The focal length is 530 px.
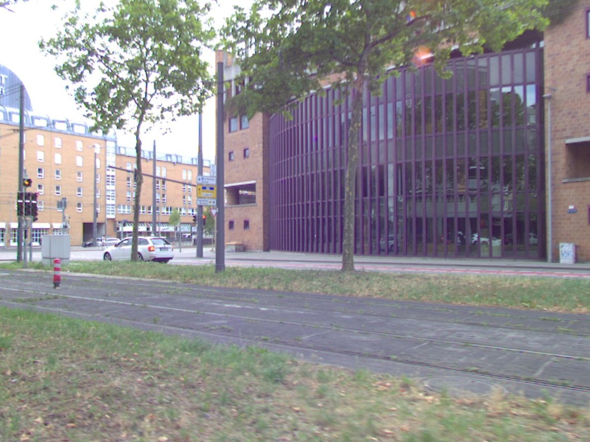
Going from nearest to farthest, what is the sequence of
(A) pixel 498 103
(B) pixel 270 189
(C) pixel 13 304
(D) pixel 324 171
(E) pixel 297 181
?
(C) pixel 13 304
(A) pixel 498 103
(D) pixel 324 171
(E) pixel 297 181
(B) pixel 270 189

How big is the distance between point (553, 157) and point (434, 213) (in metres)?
6.80

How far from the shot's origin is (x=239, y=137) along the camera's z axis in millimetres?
50672

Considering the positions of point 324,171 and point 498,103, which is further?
point 324,171

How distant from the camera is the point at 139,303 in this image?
37.4ft

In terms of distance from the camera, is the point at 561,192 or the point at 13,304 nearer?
the point at 13,304

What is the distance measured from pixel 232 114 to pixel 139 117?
28.8 meters

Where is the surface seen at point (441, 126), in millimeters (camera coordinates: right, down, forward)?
(8893, -5636, 33884)

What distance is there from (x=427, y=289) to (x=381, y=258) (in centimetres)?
2196

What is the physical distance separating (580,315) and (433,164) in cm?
2803

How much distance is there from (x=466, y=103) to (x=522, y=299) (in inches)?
914

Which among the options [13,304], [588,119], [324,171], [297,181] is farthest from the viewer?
[297,181]

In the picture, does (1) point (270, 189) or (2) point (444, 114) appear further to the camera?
(1) point (270, 189)

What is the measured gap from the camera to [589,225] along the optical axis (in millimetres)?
28846

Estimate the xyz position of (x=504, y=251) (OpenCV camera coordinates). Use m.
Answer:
(11.63, 1.68, 31.42)

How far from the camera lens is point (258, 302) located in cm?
1153

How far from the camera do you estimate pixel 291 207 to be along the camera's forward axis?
42044mm

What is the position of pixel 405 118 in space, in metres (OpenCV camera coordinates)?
(6.79, -6.19, 34.22)

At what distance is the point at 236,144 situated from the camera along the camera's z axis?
167ft

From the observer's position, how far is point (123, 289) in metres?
14.5

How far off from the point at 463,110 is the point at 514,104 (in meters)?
2.68

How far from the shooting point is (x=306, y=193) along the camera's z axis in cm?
4000

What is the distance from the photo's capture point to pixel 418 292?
12.6 meters
